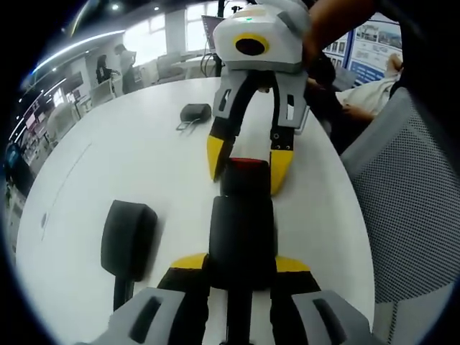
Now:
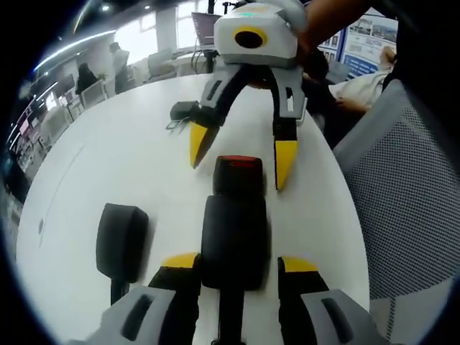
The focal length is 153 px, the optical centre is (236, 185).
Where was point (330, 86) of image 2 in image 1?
[337, 93]
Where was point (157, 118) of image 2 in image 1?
[166, 119]
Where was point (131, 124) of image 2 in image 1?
[141, 124]
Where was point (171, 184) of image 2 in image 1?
[181, 184]
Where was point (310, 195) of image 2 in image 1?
[318, 200]
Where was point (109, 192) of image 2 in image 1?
[117, 189]
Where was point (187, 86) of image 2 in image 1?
[197, 89]
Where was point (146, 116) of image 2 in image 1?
[155, 117]
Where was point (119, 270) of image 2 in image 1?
[125, 269]
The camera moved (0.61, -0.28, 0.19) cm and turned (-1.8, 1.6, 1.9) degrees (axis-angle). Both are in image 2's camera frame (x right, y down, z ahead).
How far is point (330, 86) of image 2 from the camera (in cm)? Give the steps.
Same point in image 1: (337, 93)
Lens distortion: too large to triangulate
Estimated depth ≈ 72.0 cm
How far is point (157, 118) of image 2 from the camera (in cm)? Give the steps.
Same point in image 1: (166, 119)
Lens distortion: too large to triangulate
Estimated depth ≈ 26.5 cm
